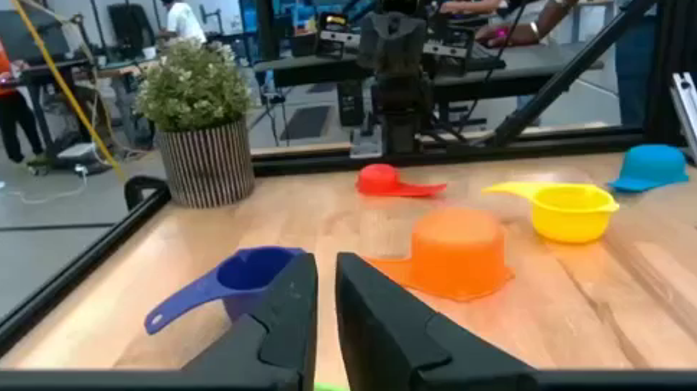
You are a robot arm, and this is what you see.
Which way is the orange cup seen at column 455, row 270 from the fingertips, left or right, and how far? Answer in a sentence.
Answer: To line the gripper up with the orange cup seen at column 455, row 270, it needs to move 130 mm right.
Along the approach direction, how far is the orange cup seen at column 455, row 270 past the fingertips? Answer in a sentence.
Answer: Counting only the direction the gripper points, the orange cup seen at column 455, row 270 is ahead of the jaw tips by 251 mm.
